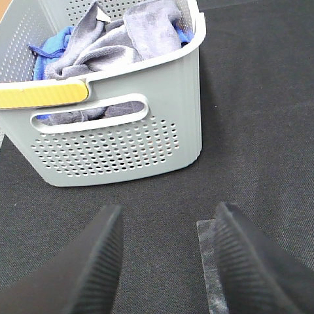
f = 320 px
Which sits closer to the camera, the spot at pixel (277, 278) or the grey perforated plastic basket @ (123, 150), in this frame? The spot at pixel (277, 278)
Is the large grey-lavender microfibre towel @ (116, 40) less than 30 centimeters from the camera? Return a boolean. False
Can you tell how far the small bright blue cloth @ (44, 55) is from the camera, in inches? Around 20.1 inches
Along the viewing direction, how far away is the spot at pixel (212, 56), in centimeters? Around 58.9 centimeters
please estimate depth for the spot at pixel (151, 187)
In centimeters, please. Around 43.2 centimeters
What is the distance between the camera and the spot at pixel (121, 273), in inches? Around 14.5 inches
